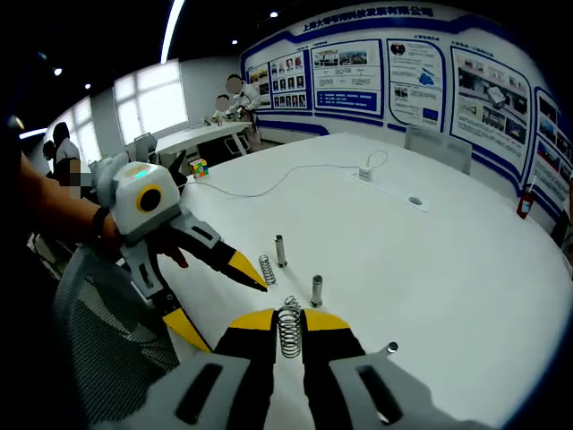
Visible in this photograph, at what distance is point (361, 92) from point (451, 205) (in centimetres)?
212.9

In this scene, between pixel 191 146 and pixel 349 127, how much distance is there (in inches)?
79.13

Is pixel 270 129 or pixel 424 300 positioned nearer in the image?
pixel 424 300

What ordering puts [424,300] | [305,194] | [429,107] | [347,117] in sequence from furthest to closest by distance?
[347,117]
[429,107]
[305,194]
[424,300]

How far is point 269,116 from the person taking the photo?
3.553m

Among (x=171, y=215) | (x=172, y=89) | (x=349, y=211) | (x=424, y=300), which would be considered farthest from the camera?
(x=172, y=89)

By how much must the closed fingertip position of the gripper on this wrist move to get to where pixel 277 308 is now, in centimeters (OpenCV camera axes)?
(-2.1, 5.4, 10.9)

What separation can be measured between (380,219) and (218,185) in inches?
18.67

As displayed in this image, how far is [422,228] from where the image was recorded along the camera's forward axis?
335 millimetres

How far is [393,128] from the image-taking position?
1762 millimetres

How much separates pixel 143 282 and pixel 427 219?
1.677ft

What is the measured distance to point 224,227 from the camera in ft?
1.270

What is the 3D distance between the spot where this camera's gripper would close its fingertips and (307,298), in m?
0.128

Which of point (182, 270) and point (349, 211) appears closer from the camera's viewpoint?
point (182, 270)

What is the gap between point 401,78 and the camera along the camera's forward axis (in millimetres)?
1302

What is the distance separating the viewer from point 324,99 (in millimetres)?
2298

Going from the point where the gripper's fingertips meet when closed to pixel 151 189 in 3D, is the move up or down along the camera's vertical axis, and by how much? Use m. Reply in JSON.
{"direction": "up", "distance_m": 0.090}

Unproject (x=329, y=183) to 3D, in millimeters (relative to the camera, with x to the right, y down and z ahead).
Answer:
(110, -109, 516)

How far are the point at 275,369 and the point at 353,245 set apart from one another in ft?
0.778

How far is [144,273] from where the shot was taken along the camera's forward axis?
5.18 inches

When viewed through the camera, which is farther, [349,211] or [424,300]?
[349,211]

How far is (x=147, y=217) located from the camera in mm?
140

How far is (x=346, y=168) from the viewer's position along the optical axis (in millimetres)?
600

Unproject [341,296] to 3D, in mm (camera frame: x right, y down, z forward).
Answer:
(72, 103, 243)

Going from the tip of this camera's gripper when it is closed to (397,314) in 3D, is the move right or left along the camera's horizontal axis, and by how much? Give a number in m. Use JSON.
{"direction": "right", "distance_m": 0.143}

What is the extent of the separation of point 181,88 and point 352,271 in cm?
465.0

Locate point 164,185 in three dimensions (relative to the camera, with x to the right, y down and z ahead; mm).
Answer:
(-115, -33, 143)
